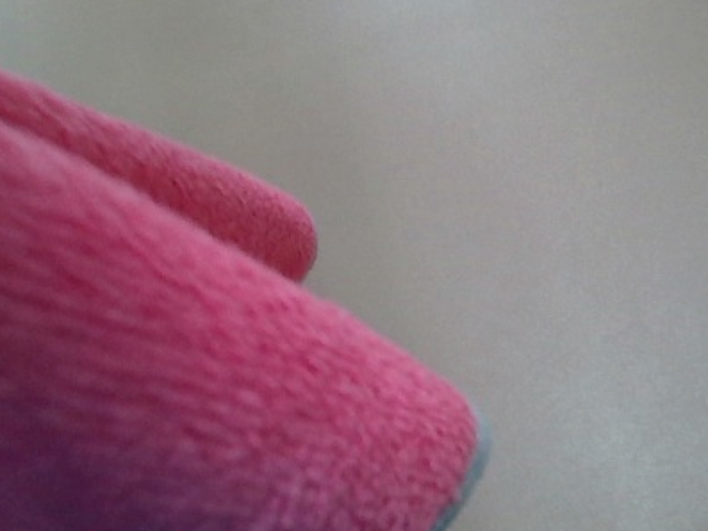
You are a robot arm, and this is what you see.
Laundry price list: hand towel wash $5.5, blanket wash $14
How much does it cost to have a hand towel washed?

Washing a hand towel costs $5.5.

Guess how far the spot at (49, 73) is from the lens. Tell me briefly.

About 621 millimeters from the camera.

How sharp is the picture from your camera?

Soft and slightly blurry.

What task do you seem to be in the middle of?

I seem to be handling or folding a soft pink cloth, though the close view makes it hard to be sure.

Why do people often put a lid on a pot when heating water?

A lid keeps the heat in, so the water boils sooner.

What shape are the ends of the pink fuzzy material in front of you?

The ends are blunt with rounded corners.

